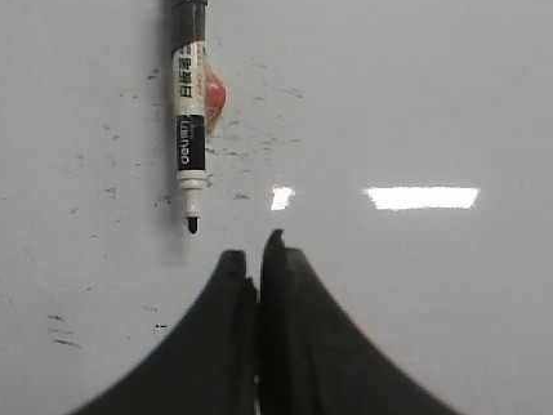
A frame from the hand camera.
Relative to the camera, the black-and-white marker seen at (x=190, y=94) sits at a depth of 31.1 centimetres.
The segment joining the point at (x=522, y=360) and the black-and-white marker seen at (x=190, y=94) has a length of 22.2 centimetres.
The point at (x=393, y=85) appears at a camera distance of 34.9 centimetres.
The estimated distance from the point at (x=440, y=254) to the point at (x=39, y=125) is 22.4 centimetres.
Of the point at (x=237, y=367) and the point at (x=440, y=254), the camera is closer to the point at (x=237, y=367).
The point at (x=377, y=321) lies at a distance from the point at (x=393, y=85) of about 12.8 centimetres.
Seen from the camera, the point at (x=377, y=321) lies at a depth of 34.2 centimetres.
